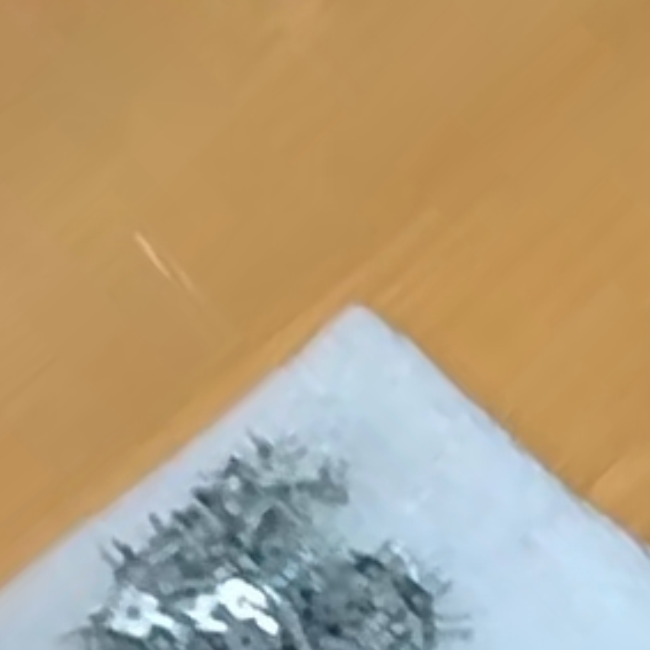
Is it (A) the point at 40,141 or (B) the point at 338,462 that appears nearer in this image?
(B) the point at 338,462

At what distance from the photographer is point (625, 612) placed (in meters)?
0.344

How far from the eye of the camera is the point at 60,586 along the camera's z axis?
1.175ft

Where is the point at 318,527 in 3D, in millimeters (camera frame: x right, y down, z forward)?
(-2, 48, 356)

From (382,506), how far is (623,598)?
62 mm

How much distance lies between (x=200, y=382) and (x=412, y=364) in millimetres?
62

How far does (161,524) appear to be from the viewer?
35.9cm

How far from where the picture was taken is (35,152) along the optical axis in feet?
1.578

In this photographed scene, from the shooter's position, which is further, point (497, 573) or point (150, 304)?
point (150, 304)

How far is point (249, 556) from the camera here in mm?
342

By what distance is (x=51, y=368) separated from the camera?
419mm

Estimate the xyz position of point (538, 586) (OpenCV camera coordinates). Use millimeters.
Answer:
(51, 62, 349)

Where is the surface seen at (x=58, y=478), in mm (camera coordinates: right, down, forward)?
(-70, 40, 392)

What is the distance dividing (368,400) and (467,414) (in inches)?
1.03

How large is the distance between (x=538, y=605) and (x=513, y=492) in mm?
31

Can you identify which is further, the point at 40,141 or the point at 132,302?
the point at 40,141

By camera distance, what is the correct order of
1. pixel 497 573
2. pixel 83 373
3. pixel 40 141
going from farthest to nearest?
pixel 40 141 → pixel 83 373 → pixel 497 573

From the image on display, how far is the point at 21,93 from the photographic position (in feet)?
1.629

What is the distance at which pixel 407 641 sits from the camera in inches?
13.27

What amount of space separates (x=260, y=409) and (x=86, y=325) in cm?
7.3

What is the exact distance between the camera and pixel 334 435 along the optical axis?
1.244 ft

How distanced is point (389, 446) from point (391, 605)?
0.160 feet

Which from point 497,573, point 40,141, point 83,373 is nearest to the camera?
point 497,573
